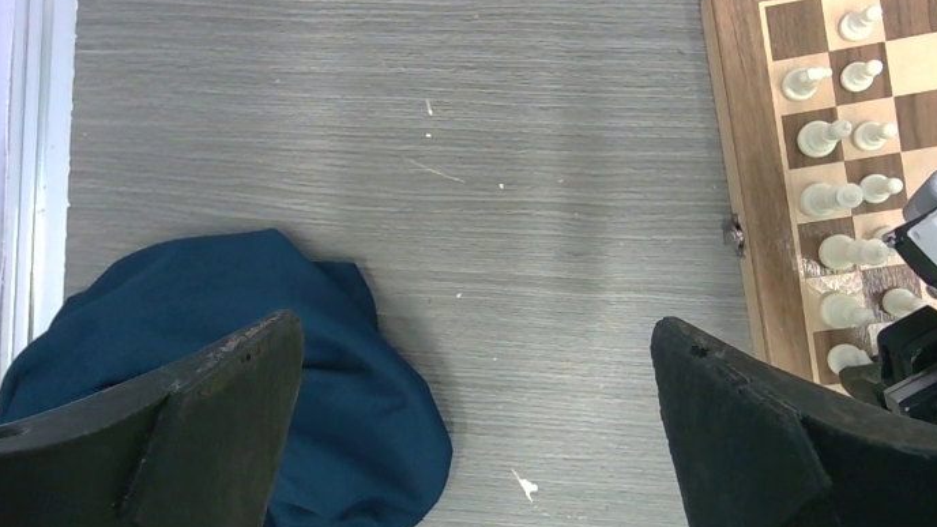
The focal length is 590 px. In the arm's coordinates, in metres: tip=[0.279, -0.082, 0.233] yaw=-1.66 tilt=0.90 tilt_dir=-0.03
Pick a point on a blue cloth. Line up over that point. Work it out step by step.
Blue cloth: pixel (362, 475)
Where the gripper would land: (504, 294)
Offset right in the image: about -0.076 m
Offset up in the image: about -0.099 m
Image right, in the arm's axes = (cos(yaw), sin(yaw)) = (cos(-1.66), sin(-1.66)) = (-0.089, -0.996)
Image up, in the arm's axes = (-sin(yaw), cos(yaw)) = (0.996, -0.089)
Move = offset right * image right + offset up * image up = -0.076 * (-0.089, -0.996) + (-0.099) * (0.996, -0.089) = (-0.092, 0.085) m
New position = tip + move = (0.279, -0.082) + (-0.092, 0.085) = (0.187, 0.003) m
Length of the move = sqrt((-0.092)^2 + 0.085^2) = 0.125 m
Lined up before moving (within 0.02 m)? 0.125 >= 0.02, so no
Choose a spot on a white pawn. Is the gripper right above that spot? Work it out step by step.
White pawn: pixel (819, 136)
Where the gripper would land: (504, 294)
Offset right in the image: about 0.174 m
Offset up in the image: about 0.088 m
Image right, in the arm's axes = (cos(yaw), sin(yaw)) = (cos(-1.66), sin(-1.66)) = (-0.089, -0.996)
Image up, in the arm's axes = (-sin(yaw), cos(yaw)) = (0.996, -0.089)
Move = offset right * image right + offset up * image up = 0.174 * (-0.089, -0.996) + 0.088 * (0.996, -0.089) = (0.072, -0.181) m
New position = tip + move = (0.279, -0.082) + (0.072, -0.181) = (0.351, -0.263) m
Length of the move = sqrt(0.072^2 + (-0.181)^2) = 0.195 m
Lined up (within 0.02 m)? 0.195 >= 0.02, so no
